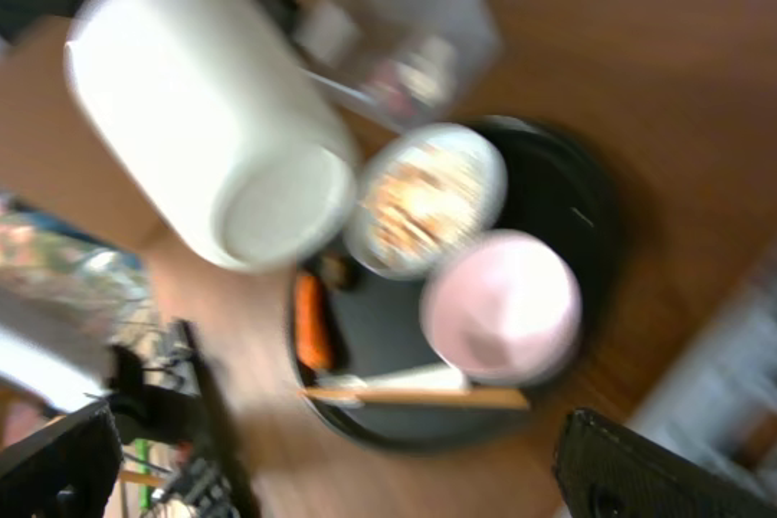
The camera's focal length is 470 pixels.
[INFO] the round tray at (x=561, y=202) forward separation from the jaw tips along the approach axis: 335 mm.
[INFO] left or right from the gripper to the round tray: Right.
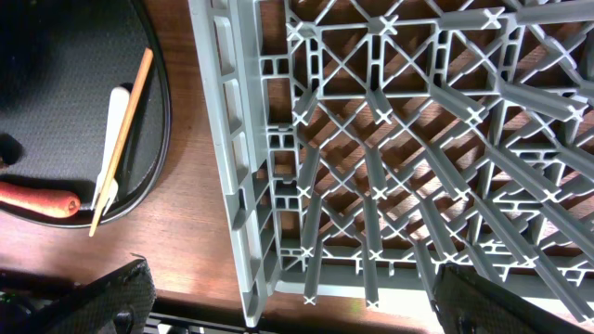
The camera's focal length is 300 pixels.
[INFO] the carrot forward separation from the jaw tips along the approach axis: 231 mm.
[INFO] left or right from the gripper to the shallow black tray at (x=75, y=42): Left.
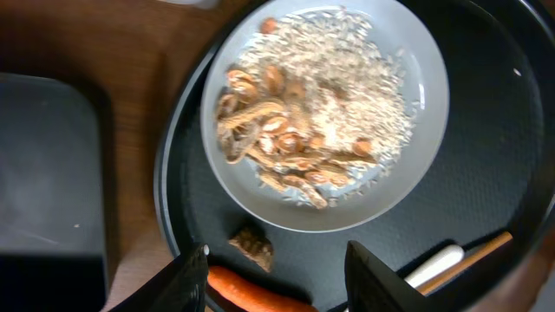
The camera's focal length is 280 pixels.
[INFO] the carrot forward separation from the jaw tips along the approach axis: 109 mm.
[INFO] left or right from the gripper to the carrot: Left.
